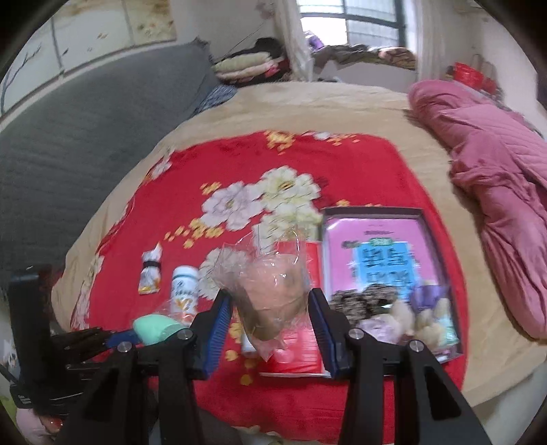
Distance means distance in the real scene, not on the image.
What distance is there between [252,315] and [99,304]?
1.537ft

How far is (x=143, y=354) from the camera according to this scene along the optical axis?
60 mm

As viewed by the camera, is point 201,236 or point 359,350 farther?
point 201,236

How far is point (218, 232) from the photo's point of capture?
0.438 meters

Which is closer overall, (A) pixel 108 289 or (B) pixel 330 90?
(A) pixel 108 289

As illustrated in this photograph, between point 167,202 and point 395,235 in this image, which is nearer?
point 395,235

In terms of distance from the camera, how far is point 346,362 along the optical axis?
0.061 m

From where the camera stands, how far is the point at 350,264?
1.131 feet

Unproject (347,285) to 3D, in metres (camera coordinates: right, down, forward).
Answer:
(0.125, 0.076, 0.323)

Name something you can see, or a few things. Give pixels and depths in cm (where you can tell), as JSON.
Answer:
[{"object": "red floral blanket", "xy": [359, 170], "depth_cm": 50.2}, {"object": "pink quilt", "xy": [495, 191]}]

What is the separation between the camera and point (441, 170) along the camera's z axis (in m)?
0.494

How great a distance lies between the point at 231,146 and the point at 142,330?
25.02 inches

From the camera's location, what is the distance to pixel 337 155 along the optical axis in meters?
0.550

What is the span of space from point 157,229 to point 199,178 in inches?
8.19

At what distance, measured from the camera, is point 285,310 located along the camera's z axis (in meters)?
0.105

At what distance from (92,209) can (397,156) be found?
1.103 m

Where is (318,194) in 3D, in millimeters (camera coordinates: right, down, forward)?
(108, -104, 469)

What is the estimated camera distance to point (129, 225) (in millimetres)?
511
